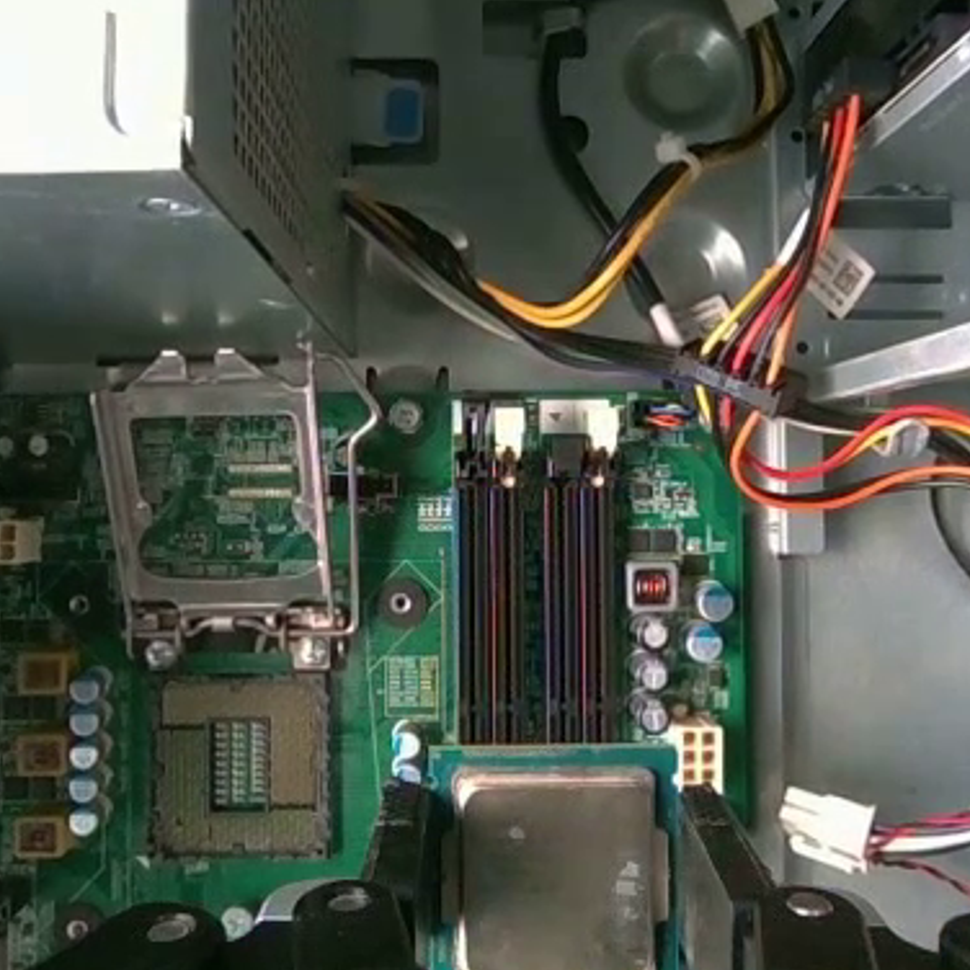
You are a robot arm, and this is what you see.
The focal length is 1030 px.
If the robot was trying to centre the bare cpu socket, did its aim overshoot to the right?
yes
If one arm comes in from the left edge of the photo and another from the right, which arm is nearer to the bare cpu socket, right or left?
left
